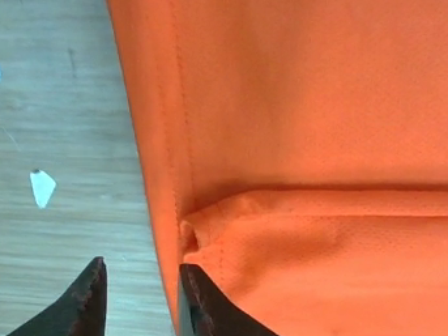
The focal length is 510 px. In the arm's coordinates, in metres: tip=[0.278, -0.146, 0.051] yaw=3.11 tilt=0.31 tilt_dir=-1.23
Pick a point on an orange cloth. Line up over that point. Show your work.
Orange cloth: pixel (348, 66)
Where the gripper would land: (154, 226)
Offset right in the image ≈ 0.052 m
Offset up in the image ≈ 0.054 m
Image right, in the arm's axes = (cos(yaw), sin(yaw)) = (cos(3.11), sin(3.11)) = (-1.000, 0.032)
Image up, in the arm's axes = (-sin(yaw), cos(yaw)) = (-0.032, -1.000)
Move = offset right * image right + offset up * image up = 0.052 * (-1.000, 0.032) + 0.054 * (-0.032, -1.000) = (-0.054, -0.052) m
Goal = tip + move = (0.278, -0.146) + (-0.054, -0.052) = (0.224, -0.198) m
Distance to move = sqrt((-0.054)^2 + (-0.052)^2) = 0.075 m
Already lined up (within 0.02 m)? 0.075 >= 0.02, so no
